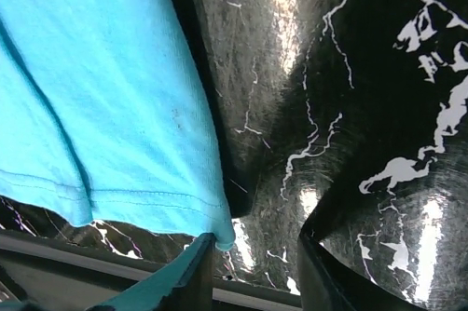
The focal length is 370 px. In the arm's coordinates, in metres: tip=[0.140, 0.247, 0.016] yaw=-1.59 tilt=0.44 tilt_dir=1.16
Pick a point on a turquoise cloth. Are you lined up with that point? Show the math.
Turquoise cloth: at (85, 122)
Where the gripper would land: (263, 229)
Gap right in the picture ≈ -0.077 m
Gap up in the picture ≈ 0.039 m
Picture right, in the arm's axes = (cos(yaw), sin(yaw)) = (cos(-1.59), sin(-1.59)) = (-0.019, -1.000)
Picture up, in the arm's axes = (-sin(yaw), cos(yaw)) = (1.000, -0.019)
Move = gap right * picture right + gap up * picture up = -0.077 * (-0.019, -1.000) + 0.039 * (1.000, -0.019) = (0.040, 0.076) m
New position = tip + move = (0.140, 0.247) + (0.040, 0.076) = (0.180, 0.323) m
Distance to move = sqrt(0.040^2 + 0.076^2) = 0.086 m
Lined up (within 0.02 m)? 0.086 >= 0.02, so no
